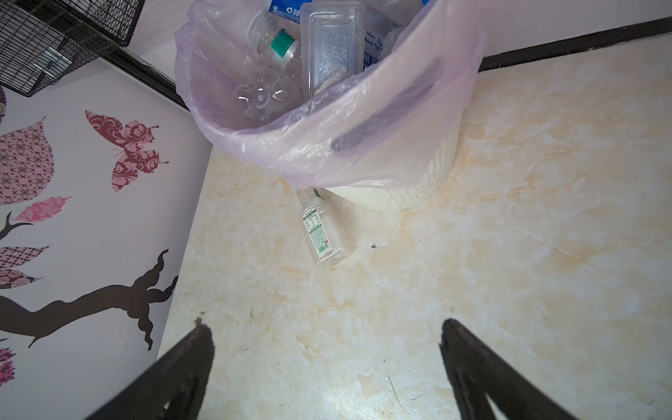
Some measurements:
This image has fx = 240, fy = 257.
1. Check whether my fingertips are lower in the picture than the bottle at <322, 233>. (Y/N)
Y.
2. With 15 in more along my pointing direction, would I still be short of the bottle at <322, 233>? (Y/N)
N.
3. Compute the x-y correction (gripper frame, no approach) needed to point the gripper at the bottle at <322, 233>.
0.1 in left / 5.3 in down.
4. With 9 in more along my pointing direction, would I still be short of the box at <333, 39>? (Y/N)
N.
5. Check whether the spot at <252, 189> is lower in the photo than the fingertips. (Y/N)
N.
